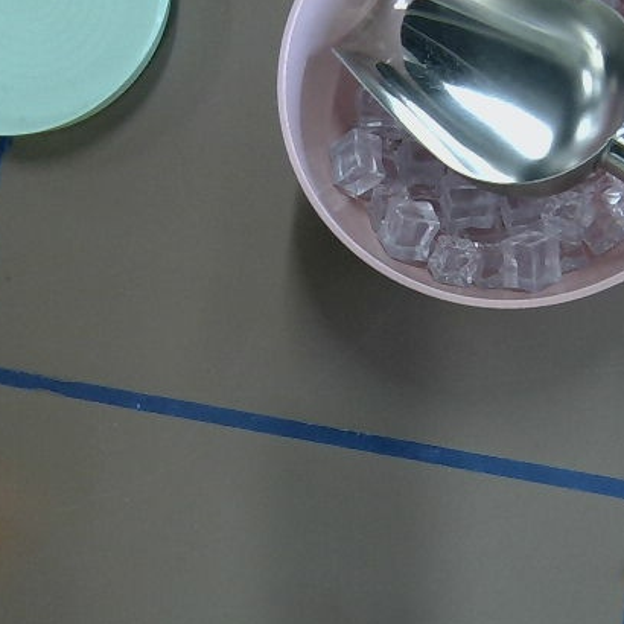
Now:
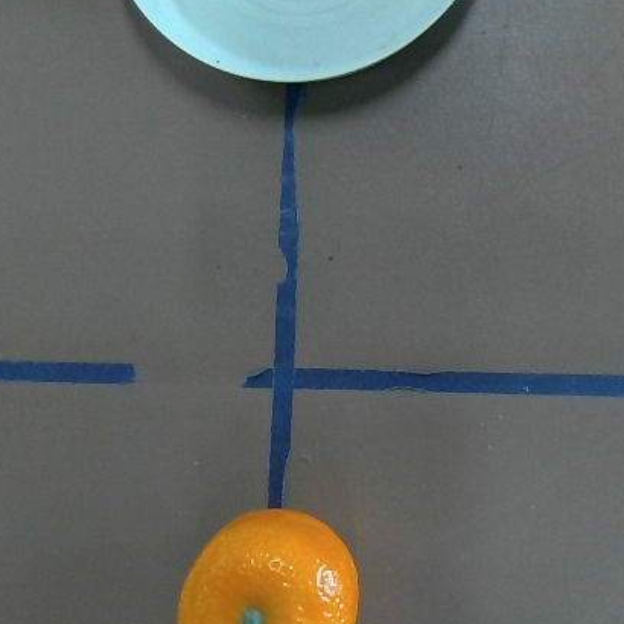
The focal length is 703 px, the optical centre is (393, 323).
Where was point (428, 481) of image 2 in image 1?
[51, 466]
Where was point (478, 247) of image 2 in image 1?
[122, 287]
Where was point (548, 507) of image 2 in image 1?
[138, 501]
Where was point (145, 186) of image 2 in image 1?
out of view
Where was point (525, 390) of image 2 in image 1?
[137, 406]
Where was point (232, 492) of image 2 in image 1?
out of view
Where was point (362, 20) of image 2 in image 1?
[62, 91]
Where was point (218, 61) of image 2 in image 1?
out of view
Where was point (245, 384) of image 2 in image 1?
out of view
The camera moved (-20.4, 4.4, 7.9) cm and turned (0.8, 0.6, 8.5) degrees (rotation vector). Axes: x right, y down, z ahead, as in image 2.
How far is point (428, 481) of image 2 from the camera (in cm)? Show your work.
Same point in image 1: (51, 466)
Lens distortion: small
Without the rotation = (51, 466) rotated by (-0.8, -0.6, -8.5) degrees = (67, 527)
Parallax in x = 67 - 428 = -361 px
Pixels from centre = 67 - 393 = -326 px
Depth = (focal length * move right - pixels from centre * move ahead) / parallax = (703 * (-20.4) - (-326) * 7.9) / (-361) = (-14341.2 - (-2575.4)) / (-361) = -11765.8 / (-361) = 32.6 cm
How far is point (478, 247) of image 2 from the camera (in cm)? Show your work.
Same point in image 1: (122, 287)
Lens distortion: small
Without the rotation = (122, 287) rotated by (-0.8, -0.6, -8.5) degrees = (112, 338)
Parallax in x = 112 - 478 = -366 px
Pixels from centre = 112 - 393 = -281 px
Depth = (focal length * move right - pixels from centre * move ahead) / parallax = (703 * (-20.4) - (-281) * 7.9) / (-366) = (-14341.2 - (-2219.9)) / (-366) = -12121.3 / (-366) = 33.1 cm
